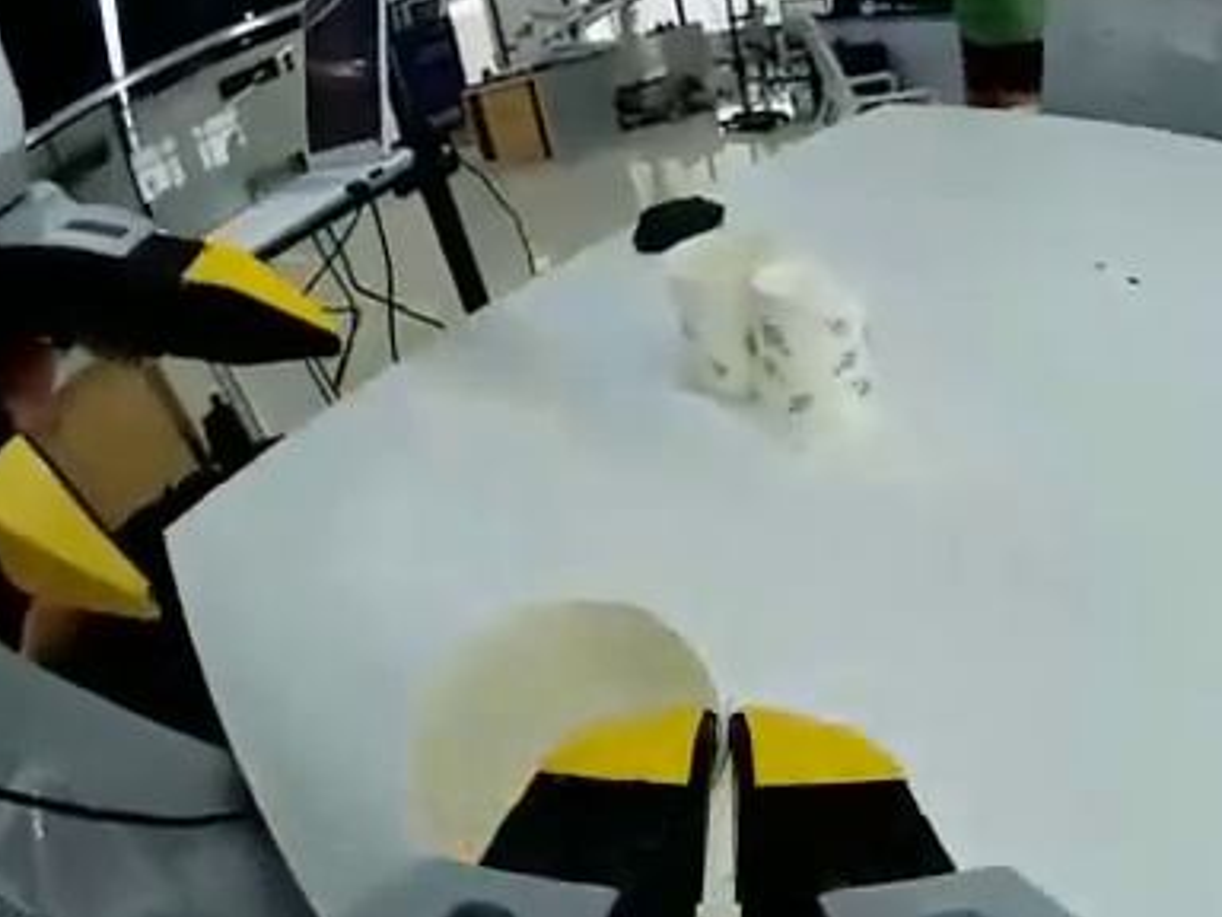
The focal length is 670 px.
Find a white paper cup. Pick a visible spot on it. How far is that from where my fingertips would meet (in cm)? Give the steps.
Where the fingertips would meet: at (772, 658), depth: about 12.8 cm
White paper cup: at (708, 269), depth: about 36.6 cm
Forward = object depth - fingertip depth = 36.6 - 12.8 = 23.8 cm
Right of the fingertips: about -1.6 cm
Down from the fingertips: about -11.9 cm
Total distance = sqrt(forward^2 + right^2 + down^2) = sqrt(23.8^2 + (-1.6)^2 + (-11.9)^2) = 26.7 cm
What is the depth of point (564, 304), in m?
0.572
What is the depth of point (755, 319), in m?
0.342
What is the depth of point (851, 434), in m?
0.354
